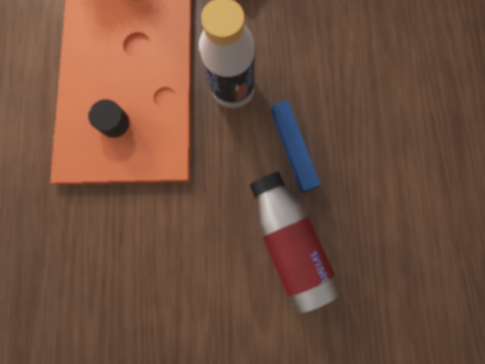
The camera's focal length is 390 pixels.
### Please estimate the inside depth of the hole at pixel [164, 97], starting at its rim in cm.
~0.3 cm.

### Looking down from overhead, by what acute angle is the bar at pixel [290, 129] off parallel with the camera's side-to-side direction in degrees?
~71 degrees.

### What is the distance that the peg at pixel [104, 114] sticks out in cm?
~2.5 cm.

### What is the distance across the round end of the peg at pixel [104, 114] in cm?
~3.0 cm.

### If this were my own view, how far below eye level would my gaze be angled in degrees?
~81 degrees.

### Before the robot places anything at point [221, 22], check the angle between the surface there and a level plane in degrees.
~0 degrees.

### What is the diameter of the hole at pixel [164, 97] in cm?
~2.2 cm.

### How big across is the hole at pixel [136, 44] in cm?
~2.8 cm.

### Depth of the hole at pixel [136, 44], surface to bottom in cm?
~0.5 cm.

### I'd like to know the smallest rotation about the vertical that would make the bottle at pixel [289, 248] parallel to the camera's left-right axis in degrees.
~67 degrees.

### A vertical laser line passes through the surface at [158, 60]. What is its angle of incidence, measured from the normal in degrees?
~0 degrees.

